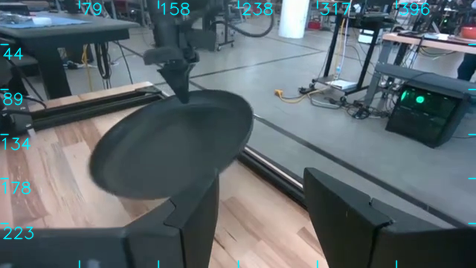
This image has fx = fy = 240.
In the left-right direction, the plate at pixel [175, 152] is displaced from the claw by 11.3cm to the left.
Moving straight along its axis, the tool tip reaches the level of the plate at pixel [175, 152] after 25.6cm.
